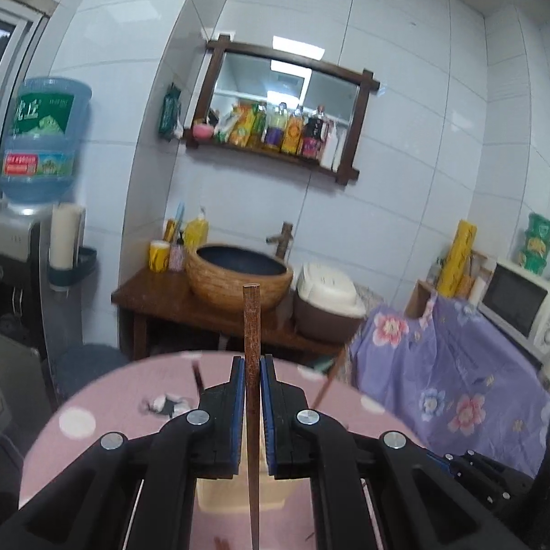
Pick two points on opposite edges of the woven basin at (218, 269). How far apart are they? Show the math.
Actual span ≈ 35.6 cm
Edge pixels: (185, 265), (285, 293)
Apparent span = √((285 − 185)² + (293 − 265)²) = 104 px
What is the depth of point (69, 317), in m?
0.861
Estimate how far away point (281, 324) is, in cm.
92.8
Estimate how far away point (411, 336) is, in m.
0.863
